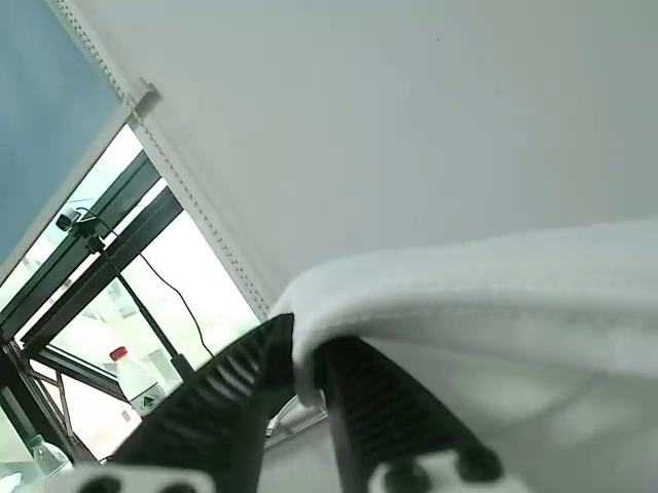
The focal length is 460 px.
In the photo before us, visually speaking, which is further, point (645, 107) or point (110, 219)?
point (110, 219)

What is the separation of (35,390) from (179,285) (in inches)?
22.11

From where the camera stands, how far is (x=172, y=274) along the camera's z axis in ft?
3.53

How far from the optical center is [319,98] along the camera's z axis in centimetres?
50.9

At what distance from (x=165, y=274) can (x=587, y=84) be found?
922mm

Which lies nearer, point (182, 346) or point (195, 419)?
point (195, 419)

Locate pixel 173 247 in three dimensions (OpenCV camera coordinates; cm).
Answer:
(-35.0, -0.2, 105.6)

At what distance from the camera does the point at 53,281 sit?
1139 mm

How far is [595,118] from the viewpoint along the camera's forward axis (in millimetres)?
435

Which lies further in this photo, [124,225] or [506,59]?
[124,225]

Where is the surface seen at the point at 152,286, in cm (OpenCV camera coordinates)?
(-41.2, 9.0, 109.8)

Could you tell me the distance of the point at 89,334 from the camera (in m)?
1.20

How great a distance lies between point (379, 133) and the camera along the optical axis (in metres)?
0.50

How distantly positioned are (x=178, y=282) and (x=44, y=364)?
20.28 inches

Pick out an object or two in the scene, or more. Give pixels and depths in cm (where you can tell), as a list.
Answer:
- blue blind [41, 103]: 85.7 cm
- shirt [494, 308]

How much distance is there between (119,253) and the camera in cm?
109.5

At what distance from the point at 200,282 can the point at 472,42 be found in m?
0.79

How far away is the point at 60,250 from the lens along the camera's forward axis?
1.10 meters
